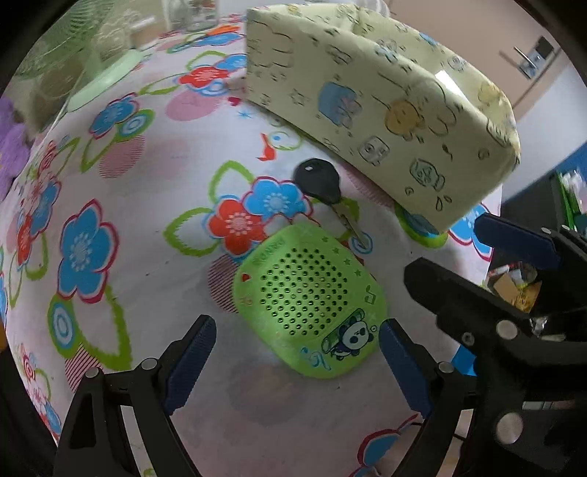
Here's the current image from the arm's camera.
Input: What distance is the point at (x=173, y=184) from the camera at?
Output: 5.7 inches
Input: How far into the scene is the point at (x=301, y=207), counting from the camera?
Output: 5.9 inches
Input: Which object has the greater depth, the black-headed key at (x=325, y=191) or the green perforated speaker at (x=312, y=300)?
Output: The black-headed key
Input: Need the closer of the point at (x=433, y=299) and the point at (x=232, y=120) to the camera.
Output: The point at (x=433, y=299)
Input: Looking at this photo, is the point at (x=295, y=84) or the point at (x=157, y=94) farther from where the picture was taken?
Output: The point at (x=157, y=94)
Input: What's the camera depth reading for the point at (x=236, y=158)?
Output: 6.1 inches
